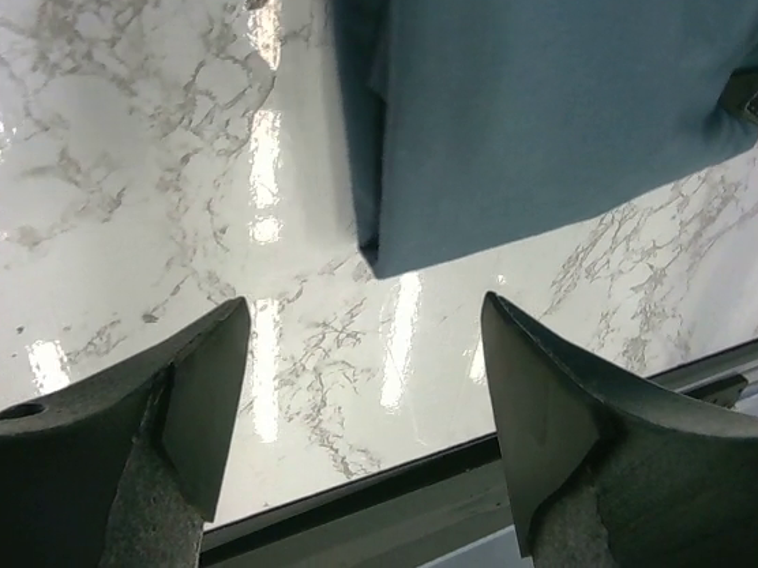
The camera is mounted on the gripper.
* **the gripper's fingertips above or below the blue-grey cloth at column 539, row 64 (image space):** below
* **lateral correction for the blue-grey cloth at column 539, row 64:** right
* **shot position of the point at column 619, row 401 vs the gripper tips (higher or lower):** lower
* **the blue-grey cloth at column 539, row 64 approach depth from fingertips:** 4.2 in
